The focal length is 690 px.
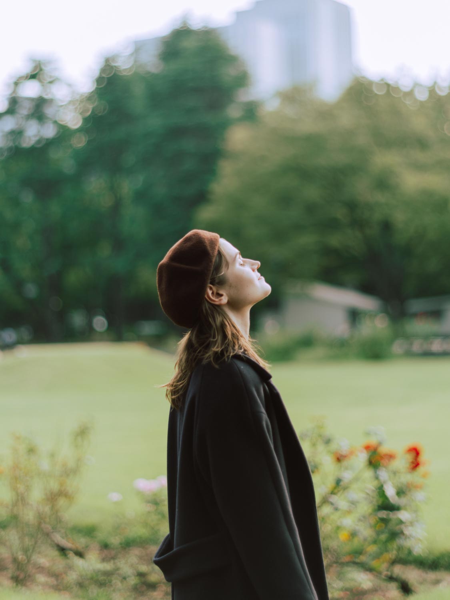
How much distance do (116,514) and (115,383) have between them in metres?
13.8

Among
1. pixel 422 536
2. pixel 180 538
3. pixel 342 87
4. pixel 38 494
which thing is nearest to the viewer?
pixel 180 538

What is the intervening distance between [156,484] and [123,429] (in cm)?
759

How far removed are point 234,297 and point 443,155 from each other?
32.4m

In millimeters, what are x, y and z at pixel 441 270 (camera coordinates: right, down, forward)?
(13138, -1813, 41688)

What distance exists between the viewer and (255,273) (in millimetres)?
2021

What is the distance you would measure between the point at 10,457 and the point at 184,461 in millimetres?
4529

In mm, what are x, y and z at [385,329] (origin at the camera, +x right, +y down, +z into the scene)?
(7057, 1276, 30156)

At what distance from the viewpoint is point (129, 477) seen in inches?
355

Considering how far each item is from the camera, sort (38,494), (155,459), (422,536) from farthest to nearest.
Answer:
(155,459)
(38,494)
(422,536)

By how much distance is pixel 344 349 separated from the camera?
3038 cm

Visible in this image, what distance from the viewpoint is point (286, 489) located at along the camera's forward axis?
1.77 metres

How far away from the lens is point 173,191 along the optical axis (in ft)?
133

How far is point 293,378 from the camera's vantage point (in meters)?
22.4

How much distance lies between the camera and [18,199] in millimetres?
44438

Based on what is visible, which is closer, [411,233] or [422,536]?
[422,536]

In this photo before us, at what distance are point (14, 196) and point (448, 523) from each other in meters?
41.7

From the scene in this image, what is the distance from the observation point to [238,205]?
35.8 metres

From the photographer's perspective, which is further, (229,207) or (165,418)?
(229,207)

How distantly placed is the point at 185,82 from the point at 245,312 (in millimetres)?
41167

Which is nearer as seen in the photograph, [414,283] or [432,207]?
[432,207]

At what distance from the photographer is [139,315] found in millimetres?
56188

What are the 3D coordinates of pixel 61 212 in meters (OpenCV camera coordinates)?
(-10.64, -5.68, 44.56)
